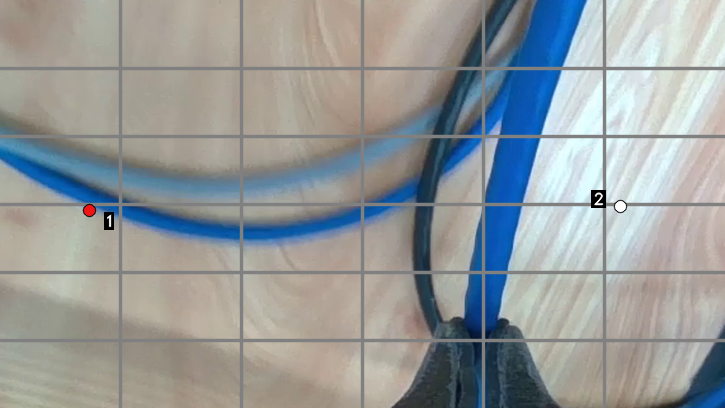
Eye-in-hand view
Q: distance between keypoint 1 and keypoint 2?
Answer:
approximately 18.4 centimeters
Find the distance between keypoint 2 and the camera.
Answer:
approximately 29.1 centimeters
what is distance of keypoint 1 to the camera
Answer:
approximately 29.1 centimeters
